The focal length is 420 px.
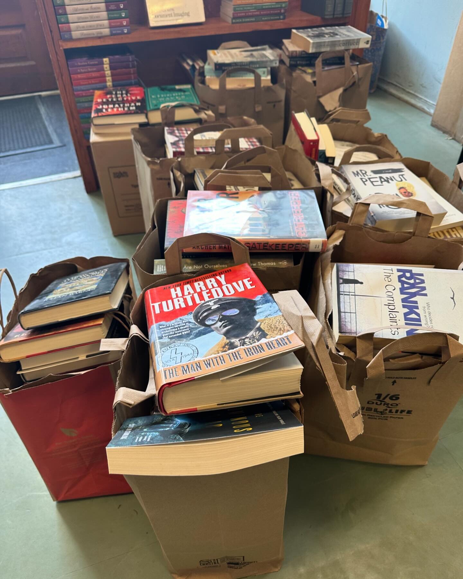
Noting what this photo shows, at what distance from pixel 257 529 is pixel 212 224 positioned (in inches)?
27.3

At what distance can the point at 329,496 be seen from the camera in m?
1.17

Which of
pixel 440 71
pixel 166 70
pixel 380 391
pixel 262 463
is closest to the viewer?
pixel 262 463

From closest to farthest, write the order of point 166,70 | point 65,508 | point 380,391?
point 380,391 < point 65,508 < point 166,70

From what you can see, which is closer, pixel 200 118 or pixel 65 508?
pixel 65 508

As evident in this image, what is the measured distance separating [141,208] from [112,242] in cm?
23

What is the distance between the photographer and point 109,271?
3.72 ft

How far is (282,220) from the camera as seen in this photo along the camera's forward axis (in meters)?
1.06

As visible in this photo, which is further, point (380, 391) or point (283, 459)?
point (380, 391)

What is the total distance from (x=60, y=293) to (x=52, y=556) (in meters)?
0.67

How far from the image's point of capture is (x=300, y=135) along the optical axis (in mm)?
1470

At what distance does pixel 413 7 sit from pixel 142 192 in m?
3.06

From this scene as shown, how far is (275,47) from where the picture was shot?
2391 mm

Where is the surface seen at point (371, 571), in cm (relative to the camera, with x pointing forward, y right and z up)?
(102, 34, -68)

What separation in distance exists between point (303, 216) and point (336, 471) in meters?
0.74

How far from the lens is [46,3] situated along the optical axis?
1.85m

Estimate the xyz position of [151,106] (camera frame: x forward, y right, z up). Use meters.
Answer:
(1.98, -0.37, 0.86)

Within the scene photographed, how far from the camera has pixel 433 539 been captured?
1.07m

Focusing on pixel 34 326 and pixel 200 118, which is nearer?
pixel 34 326

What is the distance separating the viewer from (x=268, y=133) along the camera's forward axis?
136 cm

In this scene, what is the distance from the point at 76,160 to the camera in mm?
2812

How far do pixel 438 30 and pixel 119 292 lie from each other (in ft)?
11.2

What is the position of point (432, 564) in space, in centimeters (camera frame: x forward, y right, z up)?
(103, 49, -67)
